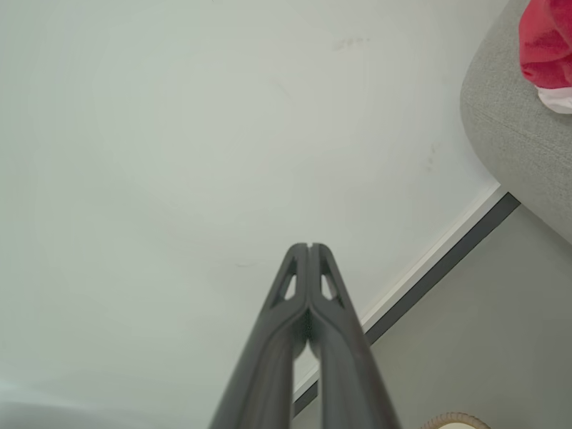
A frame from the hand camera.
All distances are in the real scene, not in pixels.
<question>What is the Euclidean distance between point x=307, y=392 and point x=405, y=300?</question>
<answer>~35.8 cm.</answer>
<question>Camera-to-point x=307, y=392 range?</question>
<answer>~85.8 cm.</answer>
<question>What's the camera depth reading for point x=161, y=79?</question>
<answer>~52.4 cm.</answer>
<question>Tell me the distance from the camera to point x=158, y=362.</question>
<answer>~82.1 cm.</answer>
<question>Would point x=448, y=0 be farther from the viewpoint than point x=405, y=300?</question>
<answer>No.</answer>
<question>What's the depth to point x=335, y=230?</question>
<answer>~65.2 cm.</answer>
